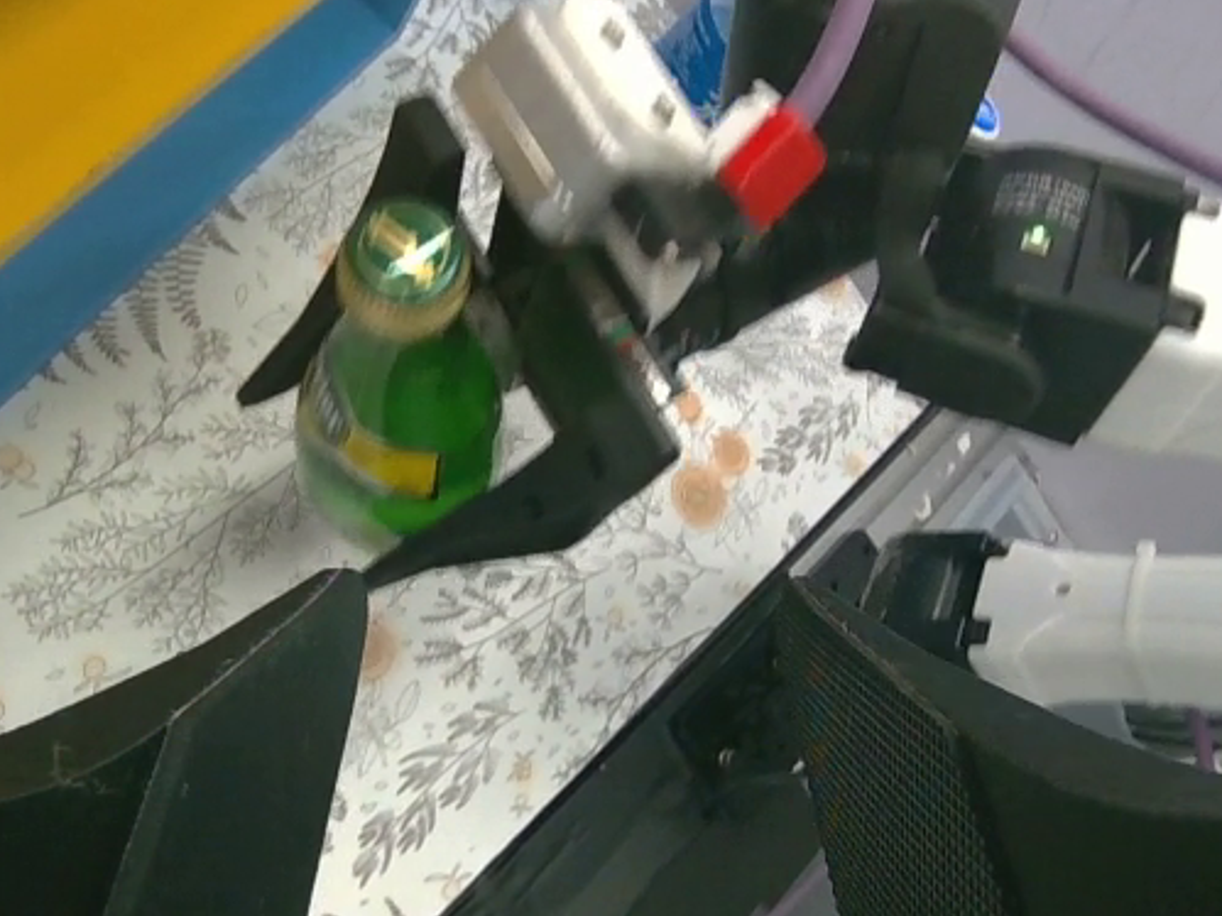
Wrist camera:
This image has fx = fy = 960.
For the green-gold cap, the width is 27 millimetres.
Between the yellow board at 8,35 and the bottle at 400,395, the distance is 181 millimetres.
The range from the camera to the bottle at 400,395 is 249 millimetres.
